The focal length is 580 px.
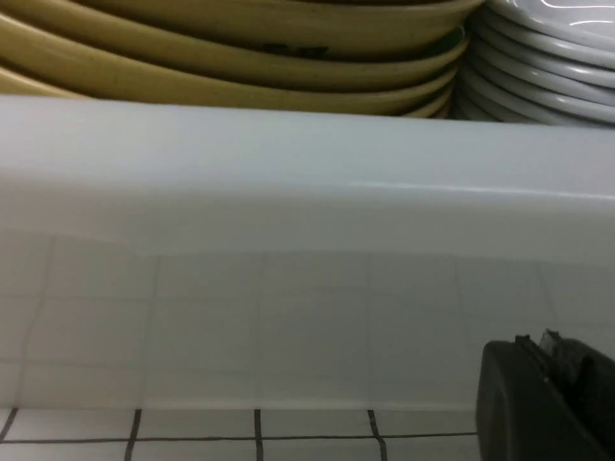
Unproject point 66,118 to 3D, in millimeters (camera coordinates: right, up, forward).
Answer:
(-54, 25, 130)

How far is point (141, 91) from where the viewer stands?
0.542ft

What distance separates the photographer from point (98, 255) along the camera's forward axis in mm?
143

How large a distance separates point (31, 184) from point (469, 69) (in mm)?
180

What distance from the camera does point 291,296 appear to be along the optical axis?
0.517ft

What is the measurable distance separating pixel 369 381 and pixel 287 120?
0.10 m

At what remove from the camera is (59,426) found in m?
0.21

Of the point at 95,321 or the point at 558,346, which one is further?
the point at 95,321

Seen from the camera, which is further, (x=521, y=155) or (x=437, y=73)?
(x=437, y=73)

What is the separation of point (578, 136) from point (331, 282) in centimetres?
7.1

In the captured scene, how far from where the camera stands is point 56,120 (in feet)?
0.42

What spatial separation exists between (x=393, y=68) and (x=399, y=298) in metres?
0.08

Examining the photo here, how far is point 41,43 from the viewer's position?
160mm

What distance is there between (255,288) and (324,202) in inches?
1.63

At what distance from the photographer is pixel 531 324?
6.57 inches

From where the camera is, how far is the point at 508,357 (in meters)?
0.10

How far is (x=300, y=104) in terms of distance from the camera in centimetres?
17.4

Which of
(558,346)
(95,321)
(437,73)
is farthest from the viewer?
(437,73)

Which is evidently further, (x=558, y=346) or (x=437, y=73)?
(x=437, y=73)

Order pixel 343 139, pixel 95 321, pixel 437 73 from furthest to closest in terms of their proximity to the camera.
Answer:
pixel 437 73, pixel 95 321, pixel 343 139

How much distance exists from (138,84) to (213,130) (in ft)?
0.15

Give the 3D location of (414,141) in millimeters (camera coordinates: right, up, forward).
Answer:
(25, 21, 136)

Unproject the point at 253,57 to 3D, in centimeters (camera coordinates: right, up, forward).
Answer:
(-1.5, 4.8, 16.2)
